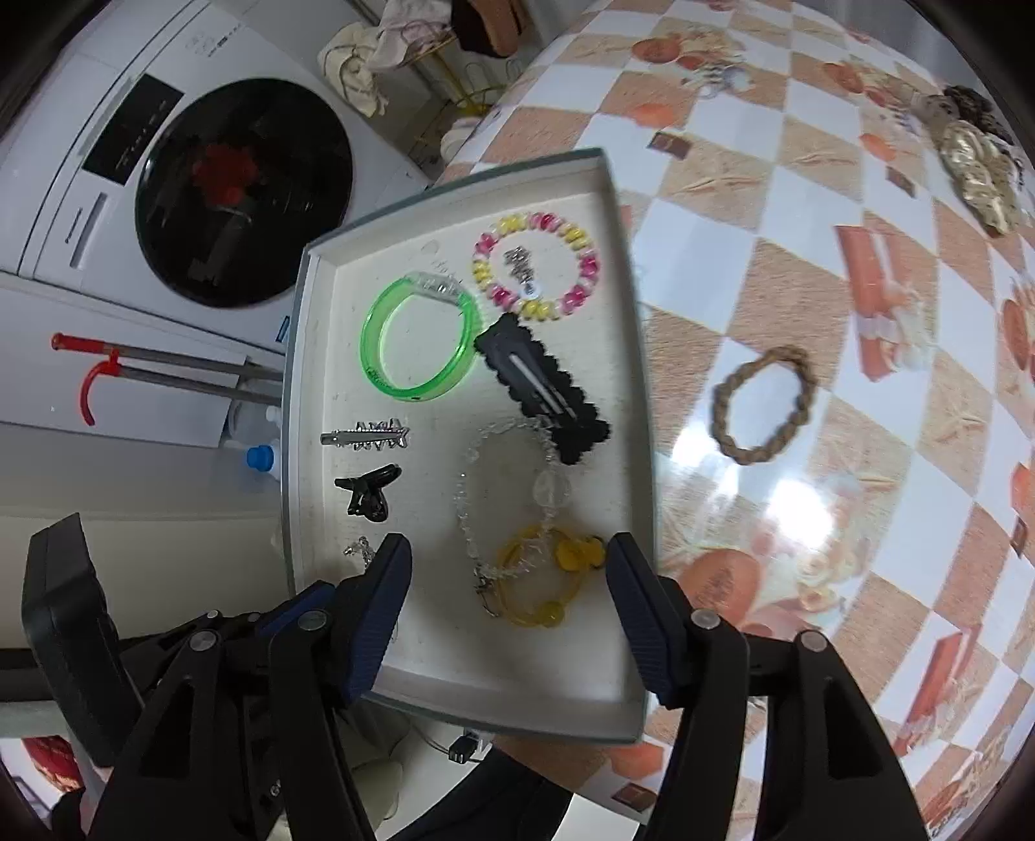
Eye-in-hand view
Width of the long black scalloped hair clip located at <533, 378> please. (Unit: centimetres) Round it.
3 cm
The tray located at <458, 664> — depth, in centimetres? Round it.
20 cm
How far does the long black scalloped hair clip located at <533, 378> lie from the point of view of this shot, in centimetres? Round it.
19 cm
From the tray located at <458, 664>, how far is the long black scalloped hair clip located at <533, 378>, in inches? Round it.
6 in
